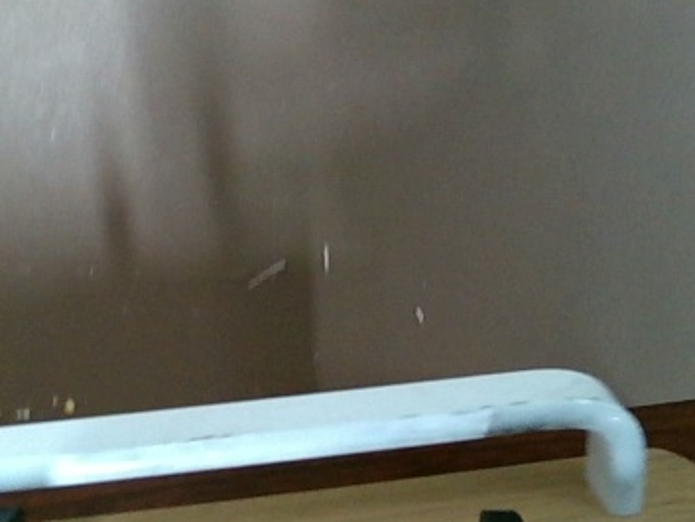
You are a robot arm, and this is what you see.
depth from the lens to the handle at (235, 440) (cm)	16
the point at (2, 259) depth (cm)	28
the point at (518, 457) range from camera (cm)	21
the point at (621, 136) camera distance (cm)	30
